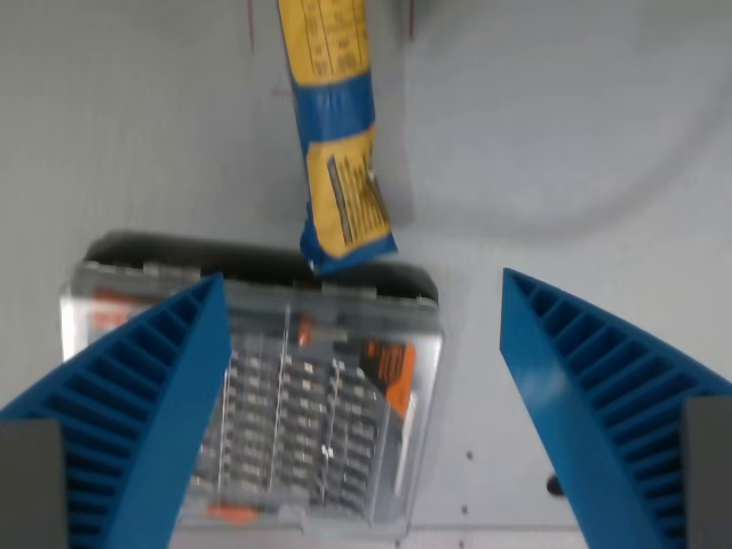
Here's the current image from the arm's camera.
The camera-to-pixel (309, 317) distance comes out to 12.4 inches.
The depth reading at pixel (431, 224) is 12.5 inches.
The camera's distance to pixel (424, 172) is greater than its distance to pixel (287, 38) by 2.0 inches.
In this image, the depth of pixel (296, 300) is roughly 12.3 inches.
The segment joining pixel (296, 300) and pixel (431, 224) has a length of 2.8 inches.
